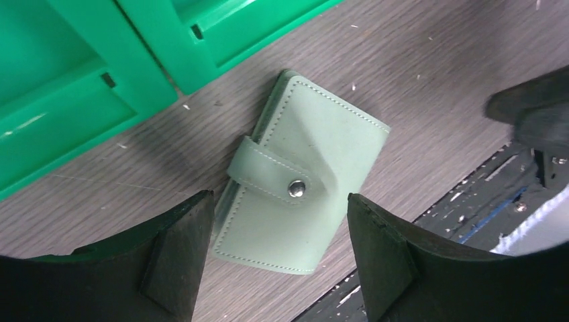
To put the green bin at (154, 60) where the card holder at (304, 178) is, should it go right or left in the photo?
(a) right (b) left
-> (a) right
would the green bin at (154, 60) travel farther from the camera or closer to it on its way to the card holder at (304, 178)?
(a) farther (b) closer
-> (a) farther
